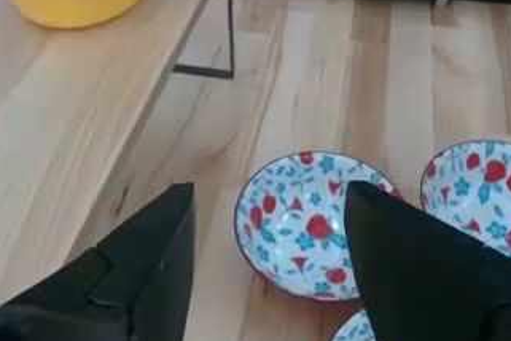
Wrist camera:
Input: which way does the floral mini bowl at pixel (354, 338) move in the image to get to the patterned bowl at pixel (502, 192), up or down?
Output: up
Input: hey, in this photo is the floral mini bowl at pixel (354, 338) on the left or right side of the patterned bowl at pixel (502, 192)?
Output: left
